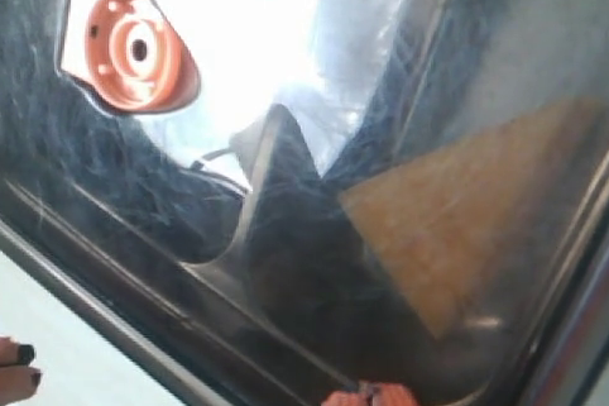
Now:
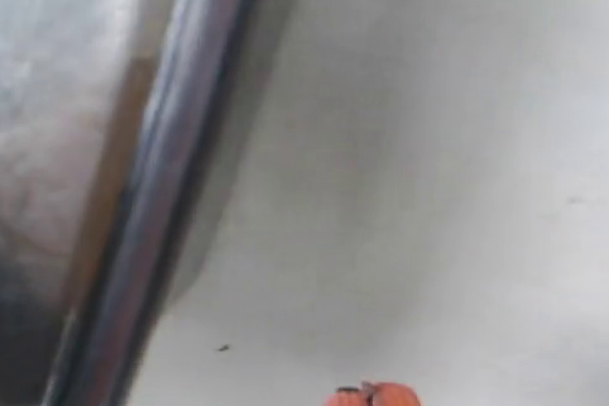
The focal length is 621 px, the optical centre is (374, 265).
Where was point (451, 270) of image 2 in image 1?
out of view
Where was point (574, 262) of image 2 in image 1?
out of view
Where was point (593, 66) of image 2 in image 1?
out of view
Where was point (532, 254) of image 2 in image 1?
out of view
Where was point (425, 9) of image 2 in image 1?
out of view
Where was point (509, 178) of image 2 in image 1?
out of view
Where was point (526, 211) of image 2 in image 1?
out of view
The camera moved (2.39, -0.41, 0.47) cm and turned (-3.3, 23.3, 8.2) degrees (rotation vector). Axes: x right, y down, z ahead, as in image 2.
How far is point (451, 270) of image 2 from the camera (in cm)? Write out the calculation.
Match in image 1: out of view, so can't triangulate
Depth ≈ 17.6 cm
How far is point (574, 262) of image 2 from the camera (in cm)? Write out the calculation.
Match in image 1: out of view, so can't triangulate
Depth ≈ 17.0 cm
